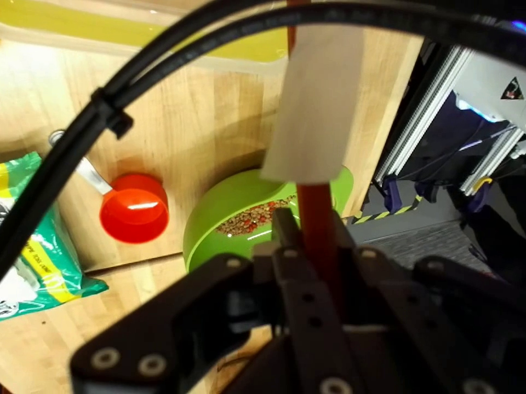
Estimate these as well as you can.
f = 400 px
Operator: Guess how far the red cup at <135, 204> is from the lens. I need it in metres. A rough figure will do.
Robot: Approx. 0.44 metres
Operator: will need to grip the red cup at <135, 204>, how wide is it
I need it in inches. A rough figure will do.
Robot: Approx. 3 inches
